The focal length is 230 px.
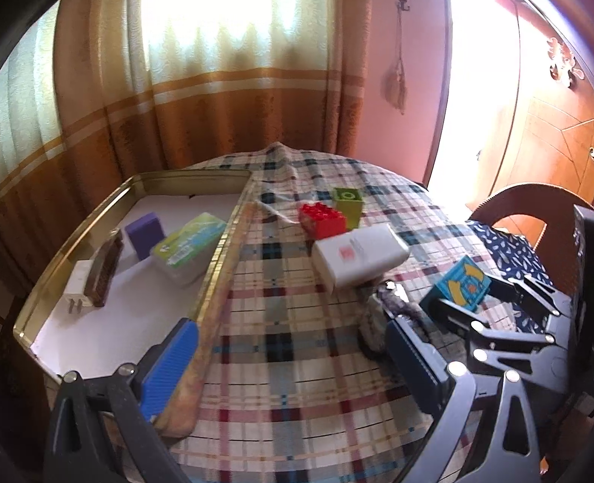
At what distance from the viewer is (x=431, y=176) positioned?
40.01 inches

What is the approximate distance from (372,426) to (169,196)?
1.185 feet

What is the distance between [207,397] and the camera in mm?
125

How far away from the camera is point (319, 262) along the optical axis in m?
0.177

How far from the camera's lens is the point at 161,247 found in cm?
19.0

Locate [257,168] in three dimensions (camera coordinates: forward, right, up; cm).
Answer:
(38.9, -6.9, 12.8)

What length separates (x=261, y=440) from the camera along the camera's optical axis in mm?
105

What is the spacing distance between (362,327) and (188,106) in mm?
699

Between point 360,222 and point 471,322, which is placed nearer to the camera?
point 471,322

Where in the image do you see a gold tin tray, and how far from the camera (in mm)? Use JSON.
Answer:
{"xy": [222, 253], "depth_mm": 171}

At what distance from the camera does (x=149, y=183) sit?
289 millimetres

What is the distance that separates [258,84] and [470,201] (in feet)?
5.651

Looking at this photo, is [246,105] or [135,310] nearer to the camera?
[135,310]

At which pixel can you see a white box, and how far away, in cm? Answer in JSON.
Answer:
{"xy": [358, 257], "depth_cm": 17.4}

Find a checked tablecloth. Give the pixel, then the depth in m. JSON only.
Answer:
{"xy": [298, 336], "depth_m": 0.169}

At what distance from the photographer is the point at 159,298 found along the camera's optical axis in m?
0.176

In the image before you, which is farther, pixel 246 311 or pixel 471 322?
pixel 246 311

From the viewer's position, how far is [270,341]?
16.6cm

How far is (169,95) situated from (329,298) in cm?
66.4

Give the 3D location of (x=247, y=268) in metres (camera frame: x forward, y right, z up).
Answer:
(0.223, -0.049, -0.026)
